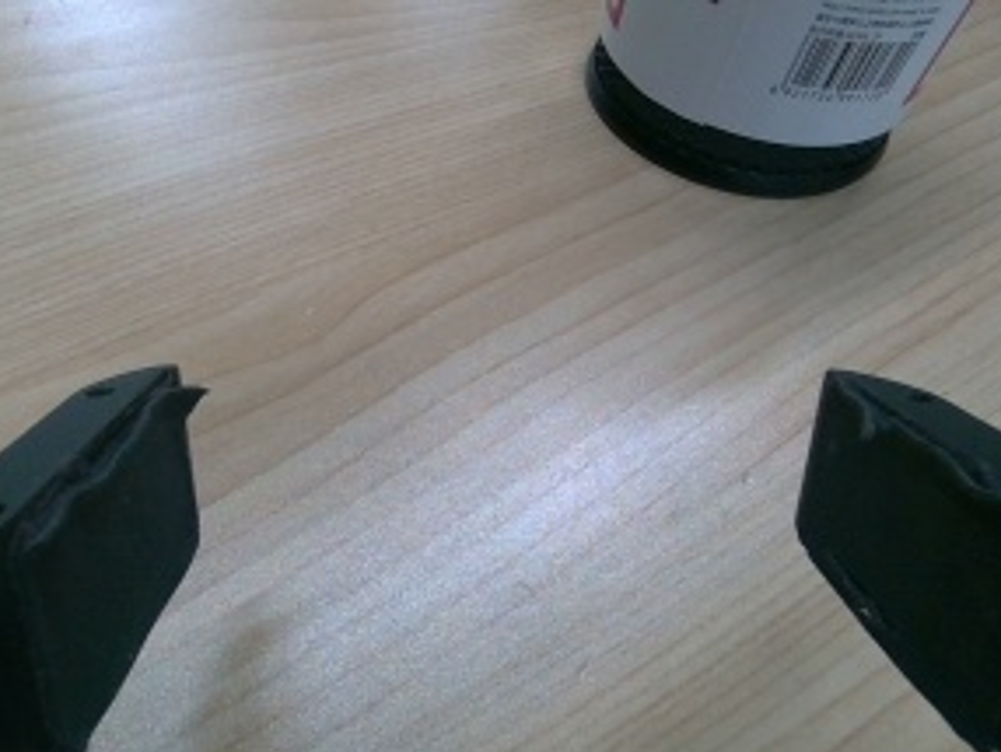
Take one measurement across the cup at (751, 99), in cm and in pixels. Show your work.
True size ≈ 7.5 cm
Edge pixels: (593, 99), (911, 99)
Size in pixels = 911 - 593 = 318 px
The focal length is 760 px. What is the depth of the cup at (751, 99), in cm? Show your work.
Depth = focal length · true size / size in pixels = 760 · 7.5 / 318 = 17.9 cm
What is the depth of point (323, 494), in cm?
13.8
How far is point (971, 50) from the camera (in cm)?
23.7
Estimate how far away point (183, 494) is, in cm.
9.6
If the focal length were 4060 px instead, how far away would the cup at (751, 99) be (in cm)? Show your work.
Depth = focal length · true size / size in pixels = 4060 · 7.5 / 318 = 95.8 cm
